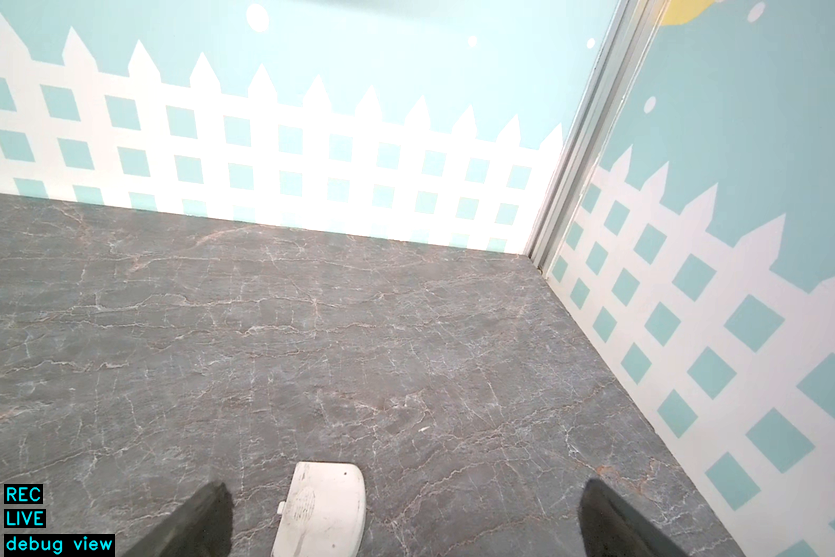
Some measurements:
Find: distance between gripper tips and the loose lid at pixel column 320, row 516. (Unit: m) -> The loose lid at pixel column 320, row 516 is 0.121 metres away.
